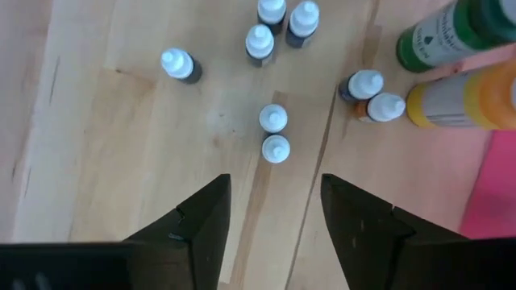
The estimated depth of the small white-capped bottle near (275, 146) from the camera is 6.2 inches.
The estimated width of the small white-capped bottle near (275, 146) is 0.7 inches.
